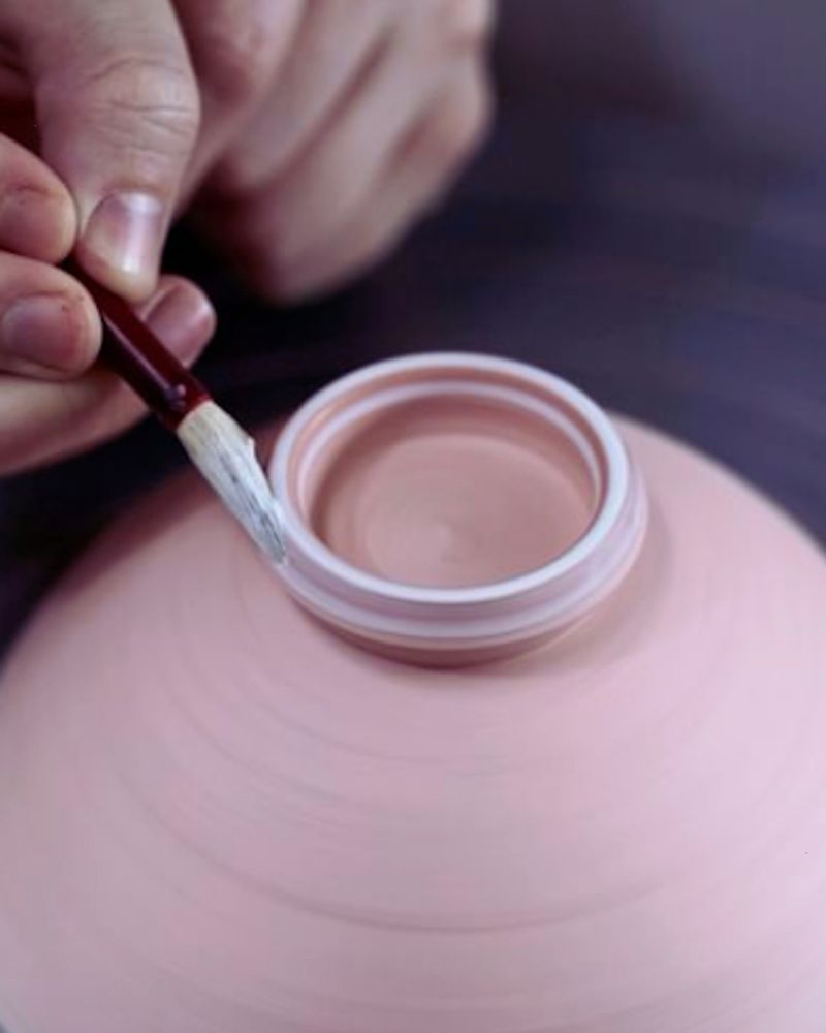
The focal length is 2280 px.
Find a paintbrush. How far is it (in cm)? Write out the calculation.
Position in the image: (189, 416)
Opposite edges: (71, 261), (284, 551)
Size in pixels = √((284 − 71)² + (551 − 261)²) = 360 px
Actual size ≈ 5.3 cm
Distance = focal length × actual size ÷ size in pixels = 2280 × 5.3 ÷ 360 = 33.6 cm
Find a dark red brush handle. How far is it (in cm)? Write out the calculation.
Position in the image: (141, 356)
Opposite edges: (67, 261), (187, 412)
Size in pixels = √((187 − 67)² + (412 − 261)²) = 193 px
Actual size ≈ 2.9 cm
Distance = focal length × actual size ÷ size in pixels = 2280 × 2.9 ÷ 193 = 34.3 cm
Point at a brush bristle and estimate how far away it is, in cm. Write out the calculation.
Position in the image: (233, 474)
Opposite edges: (196, 408), (283, 559)
Size in pixels = √((283 − 196)² + (559 − 408)²) = 174 px
Actual size ≈ 2.6 cm
Distance = focal length × actual size ÷ size in pixels = 2280 × 2.6 ÷ 174 = 34.1 cm
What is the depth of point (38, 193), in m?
0.34
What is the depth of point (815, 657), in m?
0.36
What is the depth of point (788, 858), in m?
0.34
